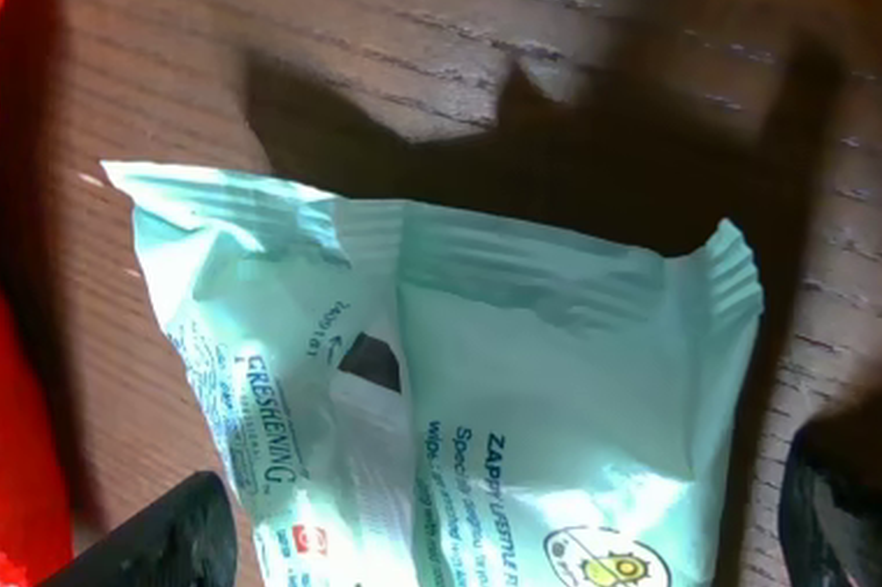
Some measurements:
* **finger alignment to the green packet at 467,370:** Left 0 inches, up 1 inch
